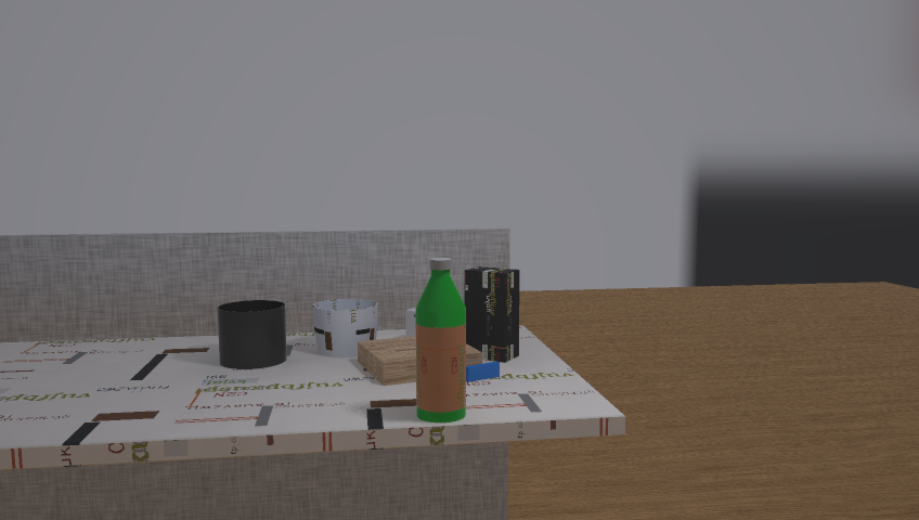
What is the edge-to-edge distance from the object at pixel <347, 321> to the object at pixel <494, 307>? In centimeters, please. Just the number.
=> 16.7
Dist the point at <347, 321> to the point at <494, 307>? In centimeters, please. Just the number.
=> 26.6
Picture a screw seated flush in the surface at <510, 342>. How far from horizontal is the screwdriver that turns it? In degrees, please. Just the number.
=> 0
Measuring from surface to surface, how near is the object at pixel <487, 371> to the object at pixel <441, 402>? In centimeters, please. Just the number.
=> 12.8
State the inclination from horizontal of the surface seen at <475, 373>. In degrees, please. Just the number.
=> 89
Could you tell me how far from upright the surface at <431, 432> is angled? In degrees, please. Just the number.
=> 0
